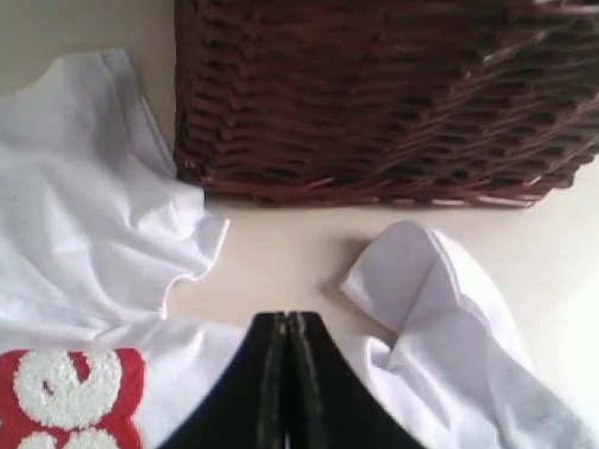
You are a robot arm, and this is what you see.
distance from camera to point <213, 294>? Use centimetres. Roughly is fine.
33 cm.
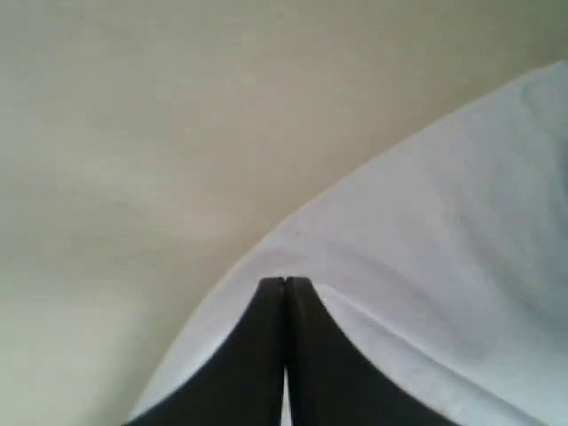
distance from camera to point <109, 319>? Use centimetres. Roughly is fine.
16 cm.
